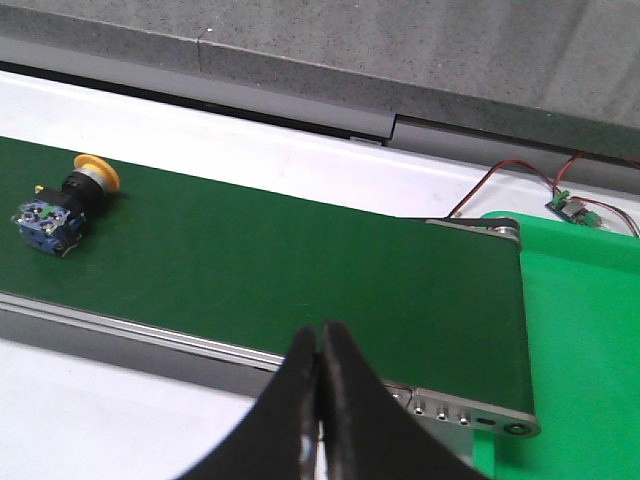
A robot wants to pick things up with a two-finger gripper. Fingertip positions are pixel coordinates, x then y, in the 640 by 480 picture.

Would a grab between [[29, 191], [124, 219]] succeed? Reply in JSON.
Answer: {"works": true}

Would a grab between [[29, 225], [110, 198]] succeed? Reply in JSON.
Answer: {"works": false, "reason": "too_narrow"}

